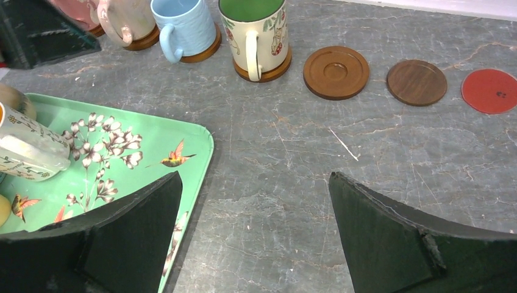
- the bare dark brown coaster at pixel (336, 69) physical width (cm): 10.9
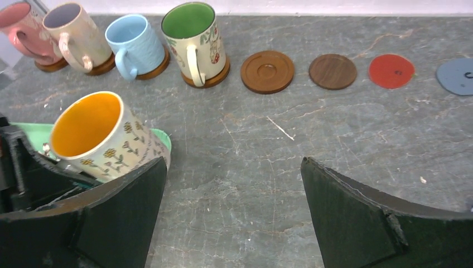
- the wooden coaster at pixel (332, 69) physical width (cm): 9.0
